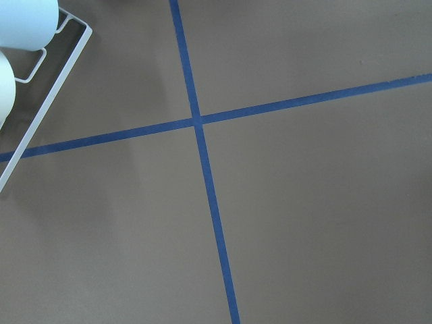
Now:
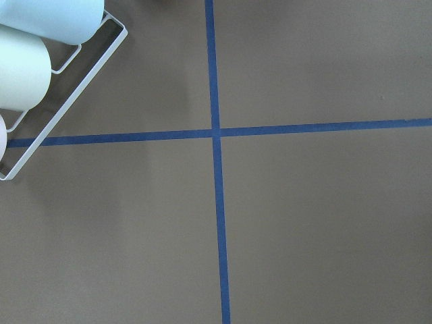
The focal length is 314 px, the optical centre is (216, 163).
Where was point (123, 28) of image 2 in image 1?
[87, 27]
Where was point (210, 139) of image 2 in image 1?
[192, 128]
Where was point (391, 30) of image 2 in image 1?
out of view
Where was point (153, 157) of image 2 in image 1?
[137, 154]
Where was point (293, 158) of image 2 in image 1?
[279, 136]
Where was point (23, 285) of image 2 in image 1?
[27, 299]
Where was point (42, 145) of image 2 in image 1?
[23, 157]
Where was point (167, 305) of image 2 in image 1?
[172, 299]
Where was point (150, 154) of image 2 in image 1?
[134, 151]
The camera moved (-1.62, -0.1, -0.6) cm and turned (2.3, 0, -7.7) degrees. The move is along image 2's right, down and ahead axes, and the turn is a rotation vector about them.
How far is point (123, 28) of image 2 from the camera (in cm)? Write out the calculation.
In image 1: (87, 27)
Lens distortion: small
Corrected for the turn = (87, 27) rotated by (-2.3, 0, 7.7) degrees = (107, 26)
Disparity in x = 107 - 123 = -16 px
Pixels from centre = 107 - 216 = -109 px
Depth = (focal length * move right - pixels from centre * move ahead) / disparity = (314 * (-1.62) - (-109) * (-0.6)) / (-16) = (-508.68 - 65.4) / (-16) = -574.08 / (-16) = 35.9 cm
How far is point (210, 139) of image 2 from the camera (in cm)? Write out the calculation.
In image 1: (192, 128)
Lens distortion: small
Corrected for the turn = (192, 128) rotated by (-2.3, 0, 7.7) degrees = (196, 138)
Disparity in x = 196 - 210 = -14 px
Pixels from centre = 196 - 216 = -20 px
Depth = (focal length * move right - pixels from centre * move ahead) / disparity = (314 * (-1.62) - (-20) * (-0.6)) / (-14) = (-508.68 - 12) / (-14) = -520.68 / (-14) = 37.2 cm
